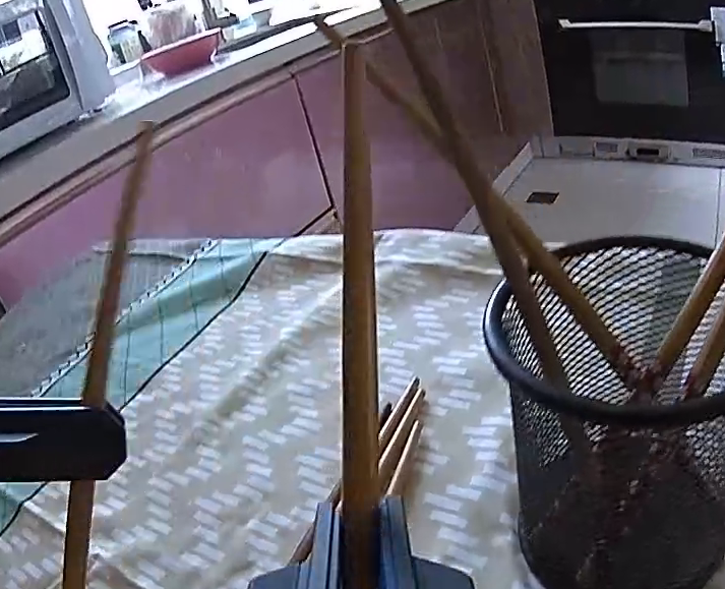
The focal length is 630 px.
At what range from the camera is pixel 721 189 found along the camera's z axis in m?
1.966

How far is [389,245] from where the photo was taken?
430mm

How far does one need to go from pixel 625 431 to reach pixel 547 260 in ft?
0.217

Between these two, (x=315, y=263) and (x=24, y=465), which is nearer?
(x=24, y=465)

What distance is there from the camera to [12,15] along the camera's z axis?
831 mm

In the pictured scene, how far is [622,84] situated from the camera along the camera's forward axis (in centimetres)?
216.7

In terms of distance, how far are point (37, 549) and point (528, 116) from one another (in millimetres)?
2475

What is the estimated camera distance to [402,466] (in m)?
0.265

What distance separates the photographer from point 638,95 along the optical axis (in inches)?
84.88

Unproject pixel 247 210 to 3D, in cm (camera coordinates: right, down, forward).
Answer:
(-20.8, -15.6, 112.4)

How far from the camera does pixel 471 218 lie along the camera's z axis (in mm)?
2011

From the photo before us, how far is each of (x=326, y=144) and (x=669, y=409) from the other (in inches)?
49.13

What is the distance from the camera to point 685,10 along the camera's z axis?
73.14 inches

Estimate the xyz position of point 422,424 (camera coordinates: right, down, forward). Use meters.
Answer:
(0.028, 0.061, 0.287)

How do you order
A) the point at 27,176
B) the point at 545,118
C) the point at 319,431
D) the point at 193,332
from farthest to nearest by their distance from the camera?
the point at 545,118 → the point at 27,176 → the point at 193,332 → the point at 319,431

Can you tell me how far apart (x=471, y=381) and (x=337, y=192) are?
1.097m

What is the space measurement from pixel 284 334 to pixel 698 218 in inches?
73.98

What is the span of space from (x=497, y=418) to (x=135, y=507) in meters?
0.181

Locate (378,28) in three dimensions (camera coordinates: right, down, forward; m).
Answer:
(0.042, -0.672, 1.477)

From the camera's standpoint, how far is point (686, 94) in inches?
80.45

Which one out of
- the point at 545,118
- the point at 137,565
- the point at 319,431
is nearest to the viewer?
the point at 137,565

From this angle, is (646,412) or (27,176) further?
(27,176)

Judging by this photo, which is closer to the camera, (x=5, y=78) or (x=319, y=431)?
(x=319, y=431)
